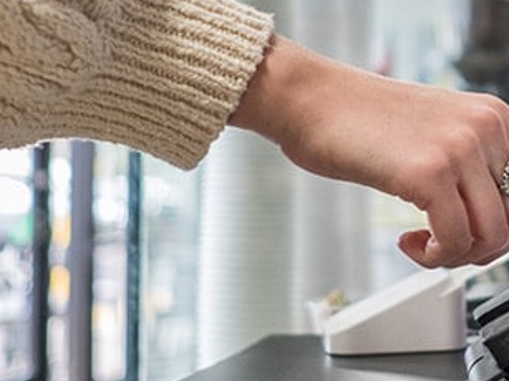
1. From where this photo was taken, how far away is the white receipt printer @ (x=402, y=318)? A rough figure will do. Reply in plain English.
Close to 1.4 m.
